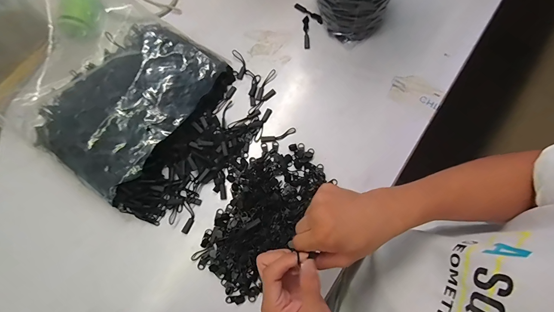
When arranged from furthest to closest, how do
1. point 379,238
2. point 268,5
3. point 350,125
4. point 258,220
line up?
1. point 268,5
2. point 350,125
3. point 258,220
4. point 379,238

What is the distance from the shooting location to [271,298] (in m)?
0.276

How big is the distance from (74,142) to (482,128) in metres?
1.899

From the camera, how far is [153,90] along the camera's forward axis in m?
0.412

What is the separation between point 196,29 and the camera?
20.91 inches

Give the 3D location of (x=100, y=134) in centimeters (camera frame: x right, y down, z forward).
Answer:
(-24.6, -2.9, 40.5)

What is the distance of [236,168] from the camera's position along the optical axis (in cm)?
45.1

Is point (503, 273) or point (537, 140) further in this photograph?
point (537, 140)

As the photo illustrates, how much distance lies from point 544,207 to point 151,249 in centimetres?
52.2

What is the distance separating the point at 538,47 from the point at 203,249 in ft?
5.998

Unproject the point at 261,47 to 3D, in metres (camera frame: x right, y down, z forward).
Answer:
(-0.026, -0.195, 0.515)

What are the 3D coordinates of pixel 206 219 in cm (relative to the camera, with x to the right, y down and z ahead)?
(-10.8, 9.9, 43.5)

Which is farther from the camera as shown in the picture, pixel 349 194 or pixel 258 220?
pixel 258 220

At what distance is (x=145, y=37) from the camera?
16.52 inches

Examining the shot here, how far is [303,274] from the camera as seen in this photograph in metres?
0.273

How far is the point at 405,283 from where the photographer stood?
0.324m

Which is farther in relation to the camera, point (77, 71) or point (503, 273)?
point (77, 71)

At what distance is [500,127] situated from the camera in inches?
60.71

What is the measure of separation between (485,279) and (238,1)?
56.7 centimetres

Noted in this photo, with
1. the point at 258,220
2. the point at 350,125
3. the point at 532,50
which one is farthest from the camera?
the point at 532,50

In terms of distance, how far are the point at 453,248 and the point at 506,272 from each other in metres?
0.065

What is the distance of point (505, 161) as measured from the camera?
12.55 inches

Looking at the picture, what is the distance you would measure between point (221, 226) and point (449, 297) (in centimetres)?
30.1
